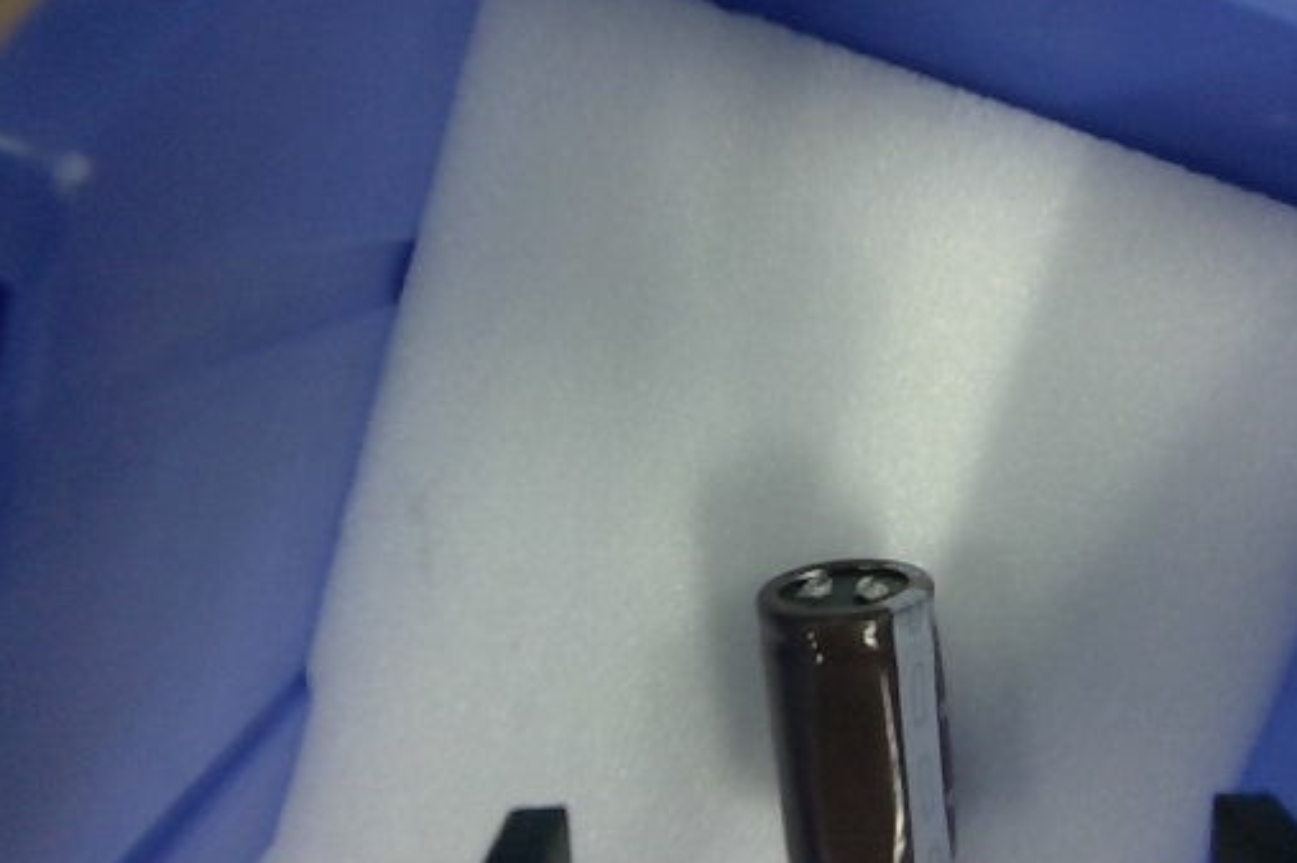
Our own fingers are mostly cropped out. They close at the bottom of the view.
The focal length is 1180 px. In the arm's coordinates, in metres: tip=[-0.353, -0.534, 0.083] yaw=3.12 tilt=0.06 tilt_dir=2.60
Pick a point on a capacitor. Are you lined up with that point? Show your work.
Capacitor: at (851, 637)
Where the gripper would land: (855, 712)
Offset right in the picture ≈ -0.001 m
Offset up in the picture ≈ 0.014 m
Picture right, in the arm's axes = (cos(yaw), sin(yaw)) = (cos(3.12), sin(3.12)) = (-1.000, 0.022)
Picture up, in the arm's axes = (-sin(yaw), cos(yaw)) = (-0.022, -1.000)
Move = offset right × picture right + offset up × picture up = -0.001 × (-1.000, 0.022) + 0.014 × (-0.022, -1.000) = (0.001, -0.014) m
Goal = tip + move = (-0.353, -0.534) + (0.001, -0.014) = (-0.352, -0.548) m
Length of the move = √(0.001² + (-0.014)²) = 0.014 m
Lined up (within 0.02 m)? 0.014 < 0.02, so yes
